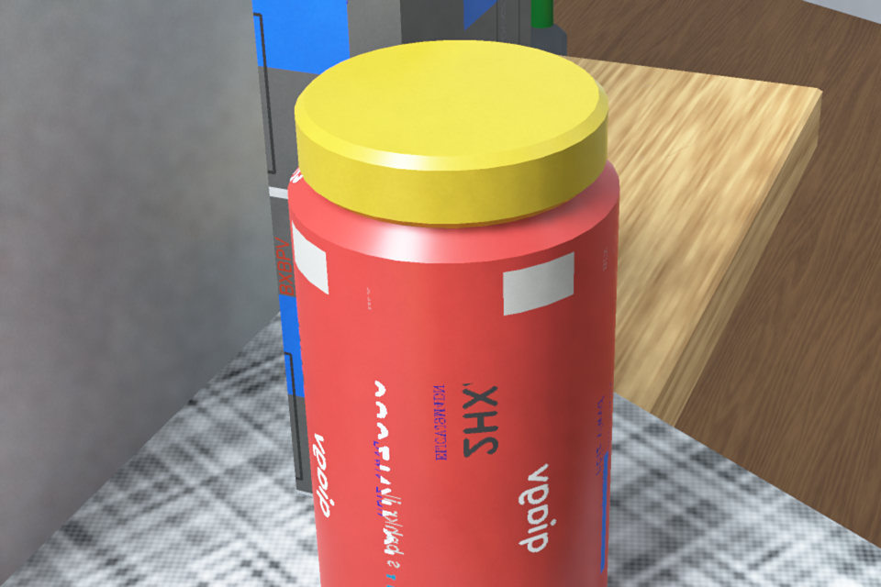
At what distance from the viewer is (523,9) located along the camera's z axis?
1.398 feet

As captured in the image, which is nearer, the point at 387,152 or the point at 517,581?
the point at 387,152

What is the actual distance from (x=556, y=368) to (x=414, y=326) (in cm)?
3.2

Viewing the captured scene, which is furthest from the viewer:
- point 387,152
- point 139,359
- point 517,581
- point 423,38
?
point 139,359

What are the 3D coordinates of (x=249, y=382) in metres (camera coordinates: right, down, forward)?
(-0.059, 0.027, 0.485)

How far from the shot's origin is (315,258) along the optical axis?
0.314 metres

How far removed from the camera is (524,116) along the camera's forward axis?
0.307m

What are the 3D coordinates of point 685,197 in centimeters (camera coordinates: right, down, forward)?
(9.1, -3.6, 58.7)

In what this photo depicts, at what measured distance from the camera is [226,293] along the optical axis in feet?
1.595

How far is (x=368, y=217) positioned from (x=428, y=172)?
0.018m

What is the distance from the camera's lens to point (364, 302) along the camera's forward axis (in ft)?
1.011

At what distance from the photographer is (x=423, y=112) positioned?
0.310m

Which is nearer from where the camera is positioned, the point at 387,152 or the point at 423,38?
the point at 387,152

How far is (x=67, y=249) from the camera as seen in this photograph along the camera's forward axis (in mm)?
406

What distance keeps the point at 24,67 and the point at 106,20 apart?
1.35 inches

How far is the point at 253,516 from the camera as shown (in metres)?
0.428

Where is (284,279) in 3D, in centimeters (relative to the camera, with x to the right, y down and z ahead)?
(-3.9, -0.4, 40.0)

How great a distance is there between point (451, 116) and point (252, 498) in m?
0.165

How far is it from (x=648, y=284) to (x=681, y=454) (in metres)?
0.098

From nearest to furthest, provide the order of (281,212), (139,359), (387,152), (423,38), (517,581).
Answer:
(387,152), (517,581), (423,38), (281,212), (139,359)

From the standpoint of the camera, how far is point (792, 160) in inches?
24.91

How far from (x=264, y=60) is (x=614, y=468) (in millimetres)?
154

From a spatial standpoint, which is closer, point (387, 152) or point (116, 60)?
point (387, 152)
